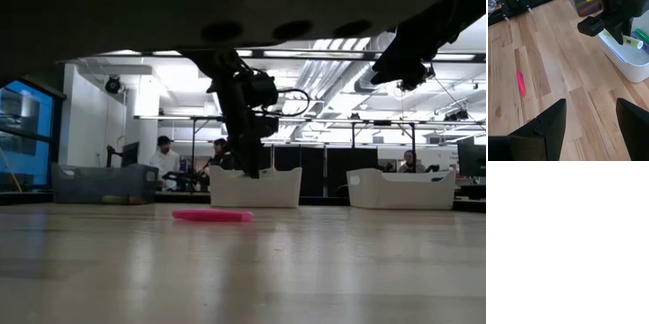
- Estimate the sideways and vertical offset of the held marker at (633,42) from the gripper's line of sight.
- Adjust 11.2 centimetres right and 1.5 centimetres up.
- Along the approach direction, how far is the held marker at (633,42) past the fingertips?
- Around 24.4 centimetres forward.
